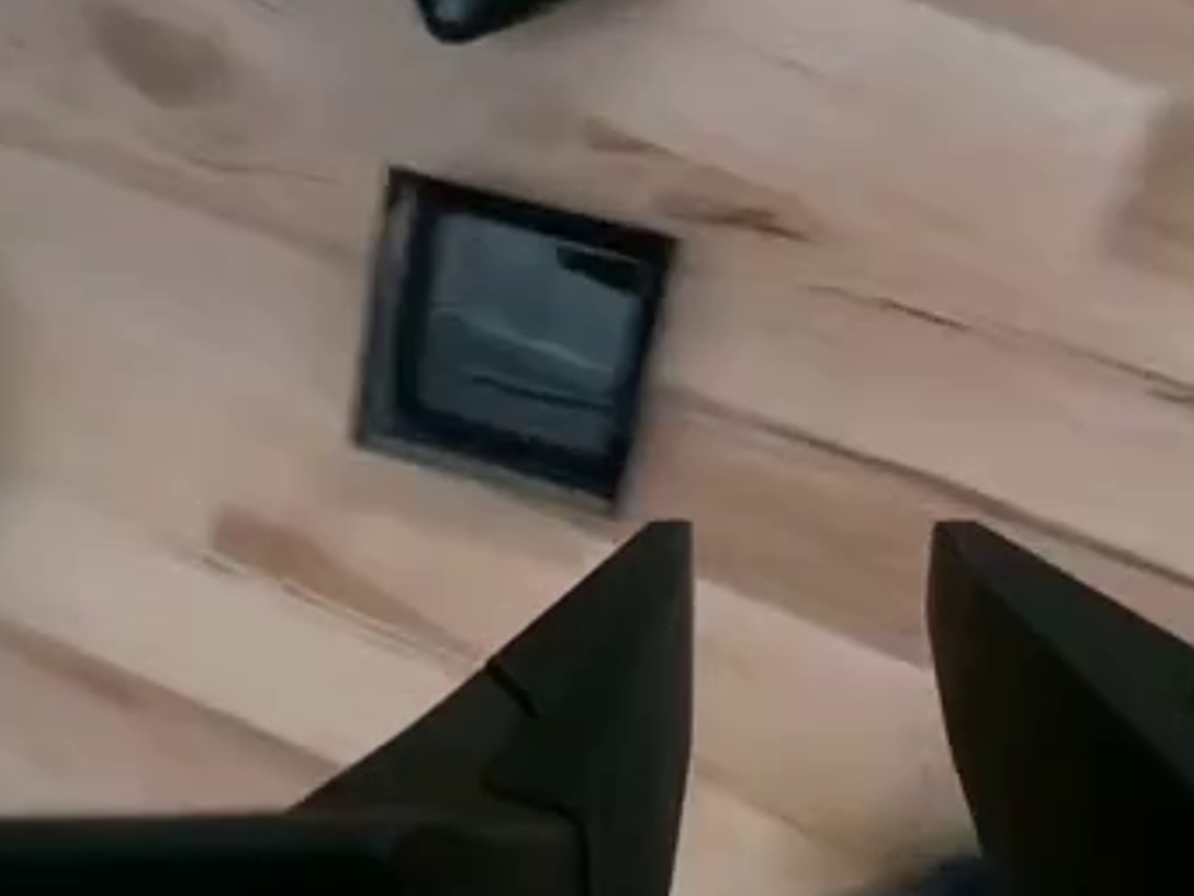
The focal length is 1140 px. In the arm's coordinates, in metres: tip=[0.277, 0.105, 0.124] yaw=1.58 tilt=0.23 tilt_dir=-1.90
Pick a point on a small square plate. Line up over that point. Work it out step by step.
Small square plate: pixel (512, 281)
Where the gripper would land: (907, 291)
Offset right in the image ≈ -0.082 m
Offset up in the image ≈ 0.000 m
Image right, in the arm's axes = (cos(yaw), sin(yaw)) = (cos(1.58), sin(1.58)) = (-0.009, 1.000)
Image up, in the arm's axes = (-sin(yaw), cos(yaw)) = (-1.000, -0.009)
Move = offset right · image right + offset up · image up = -0.082 · (-0.009, 1.000) + 0.000 · (-1.000, -0.009) = (0.001, -0.082) m
Target = tip + move = (0.277, 0.105) + (0.001, -0.082) = (0.278, 0.023) m
Length of the move = √(0.001² + (-0.082)²) = 0.082 m
Already lined up (within 0.02 m)? 0.082 ≥ 0.02, so no
